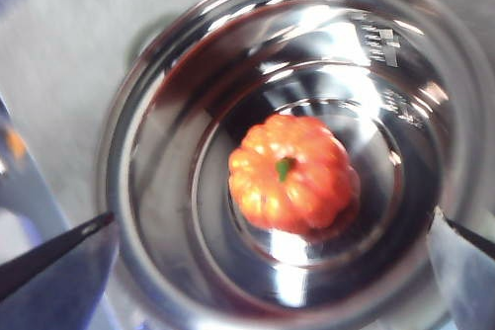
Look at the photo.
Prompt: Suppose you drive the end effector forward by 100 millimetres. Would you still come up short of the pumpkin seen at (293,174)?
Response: yes

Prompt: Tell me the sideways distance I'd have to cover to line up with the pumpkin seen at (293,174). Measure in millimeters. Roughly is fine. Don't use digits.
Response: twelve millimetres to the right

